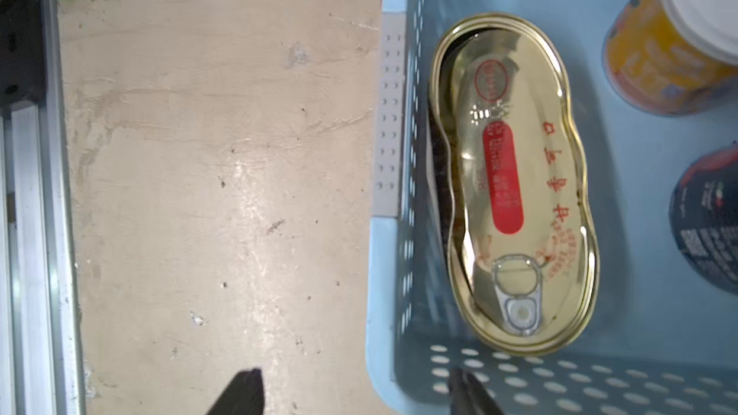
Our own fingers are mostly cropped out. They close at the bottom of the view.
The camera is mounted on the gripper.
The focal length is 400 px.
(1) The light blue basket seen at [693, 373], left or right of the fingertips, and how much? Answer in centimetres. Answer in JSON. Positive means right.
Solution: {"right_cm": 17.0}
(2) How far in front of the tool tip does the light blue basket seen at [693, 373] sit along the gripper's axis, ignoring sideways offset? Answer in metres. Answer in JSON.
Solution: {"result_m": 0.075}
